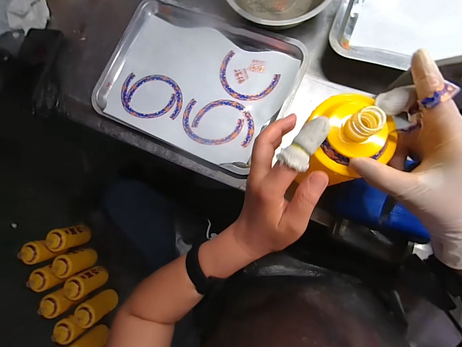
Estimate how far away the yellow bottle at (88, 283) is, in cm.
97.1
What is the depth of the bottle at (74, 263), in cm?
95.2
